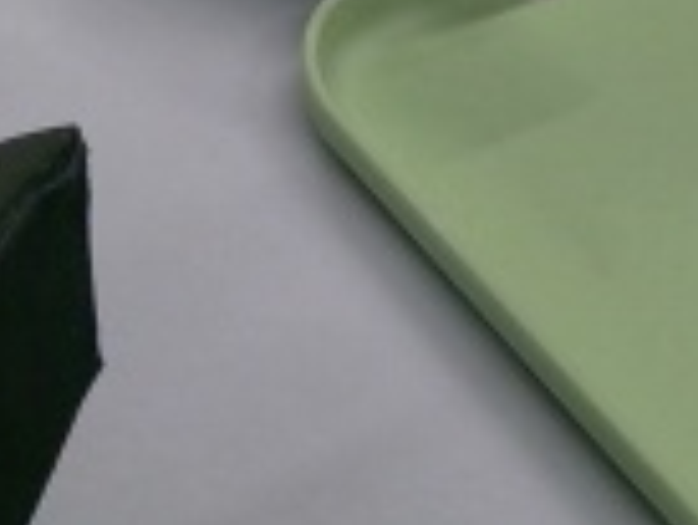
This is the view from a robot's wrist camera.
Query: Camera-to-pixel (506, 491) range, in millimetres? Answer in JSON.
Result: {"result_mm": 192}
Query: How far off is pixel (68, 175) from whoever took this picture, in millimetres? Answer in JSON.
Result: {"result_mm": 95}
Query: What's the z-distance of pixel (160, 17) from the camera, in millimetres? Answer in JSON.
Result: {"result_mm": 251}
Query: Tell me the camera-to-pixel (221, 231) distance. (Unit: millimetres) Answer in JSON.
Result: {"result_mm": 217}
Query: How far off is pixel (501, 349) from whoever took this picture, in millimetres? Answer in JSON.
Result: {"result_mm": 208}
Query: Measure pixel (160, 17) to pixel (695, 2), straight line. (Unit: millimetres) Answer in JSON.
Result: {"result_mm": 133}
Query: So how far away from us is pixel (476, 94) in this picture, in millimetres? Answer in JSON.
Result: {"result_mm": 245}
